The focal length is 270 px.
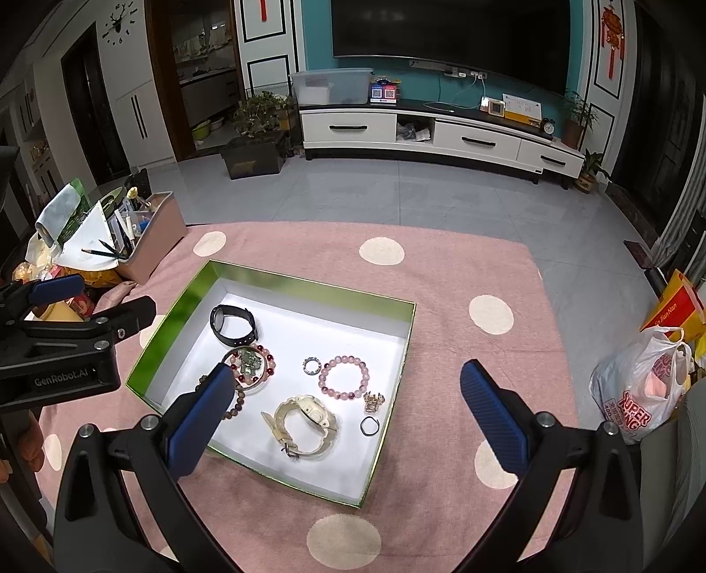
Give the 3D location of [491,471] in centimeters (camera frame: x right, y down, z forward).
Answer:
(15.4, 20.1, 21.4)

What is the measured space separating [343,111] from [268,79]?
0.71m

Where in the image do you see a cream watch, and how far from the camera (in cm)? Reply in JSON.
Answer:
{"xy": [307, 426], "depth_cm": 26.3}

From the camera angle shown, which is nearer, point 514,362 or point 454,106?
point 514,362

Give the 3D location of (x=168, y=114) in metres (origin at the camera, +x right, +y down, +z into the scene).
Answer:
(-1.680, -1.602, 1.718)

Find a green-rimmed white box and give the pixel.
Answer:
(399, 353)

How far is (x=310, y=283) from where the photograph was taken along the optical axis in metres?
0.30

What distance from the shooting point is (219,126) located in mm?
2747

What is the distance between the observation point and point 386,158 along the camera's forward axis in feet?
5.53

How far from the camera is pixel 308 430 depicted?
0.26 metres

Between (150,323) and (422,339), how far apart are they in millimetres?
296

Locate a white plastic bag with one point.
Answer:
(640, 392)

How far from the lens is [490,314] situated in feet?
1.15

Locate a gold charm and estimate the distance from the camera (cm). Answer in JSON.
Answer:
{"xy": [373, 402], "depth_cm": 27.2}

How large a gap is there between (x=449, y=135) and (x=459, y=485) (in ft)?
5.80

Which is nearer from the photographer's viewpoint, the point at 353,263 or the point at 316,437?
the point at 316,437

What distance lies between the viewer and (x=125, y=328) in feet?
0.35

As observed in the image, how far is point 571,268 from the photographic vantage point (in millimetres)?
1017

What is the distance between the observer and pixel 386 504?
20.5 cm

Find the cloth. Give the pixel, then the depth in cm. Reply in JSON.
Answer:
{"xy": [463, 273], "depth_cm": 40.2}

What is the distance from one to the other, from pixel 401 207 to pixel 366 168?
0.48 meters

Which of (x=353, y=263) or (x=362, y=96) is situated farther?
(x=362, y=96)

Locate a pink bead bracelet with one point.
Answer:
(344, 377)
